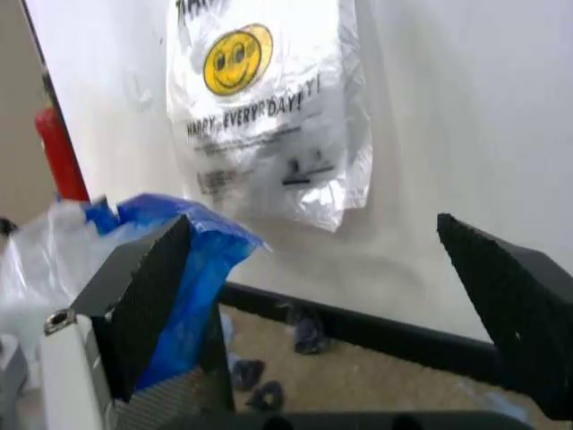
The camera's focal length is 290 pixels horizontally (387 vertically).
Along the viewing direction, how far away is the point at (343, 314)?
About 505 millimetres.
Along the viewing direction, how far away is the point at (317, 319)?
About 528 millimetres.
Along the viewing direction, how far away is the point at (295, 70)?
About 345 millimetres.
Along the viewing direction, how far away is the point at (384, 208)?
About 411 millimetres.
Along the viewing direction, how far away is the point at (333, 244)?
About 476 millimetres.
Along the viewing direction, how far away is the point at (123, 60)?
About 646 millimetres.
